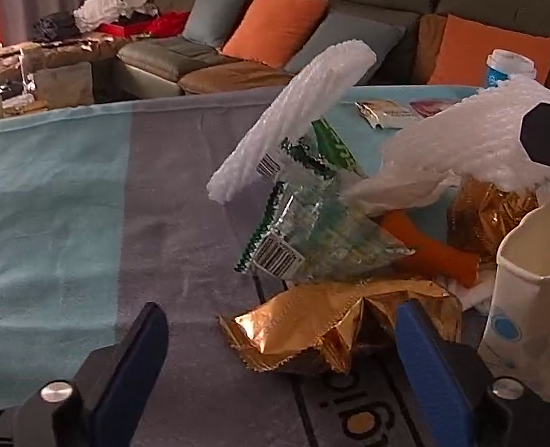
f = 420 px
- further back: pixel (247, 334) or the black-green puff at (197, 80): Not in frame.
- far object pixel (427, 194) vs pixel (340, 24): Pixel (340, 24).
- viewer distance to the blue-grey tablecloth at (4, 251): 20.1 centimetres.
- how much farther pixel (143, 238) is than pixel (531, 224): 8.5 centimetres.
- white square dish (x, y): Not in frame.
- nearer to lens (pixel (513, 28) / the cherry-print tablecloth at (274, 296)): Not in frame.
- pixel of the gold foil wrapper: (330, 325)
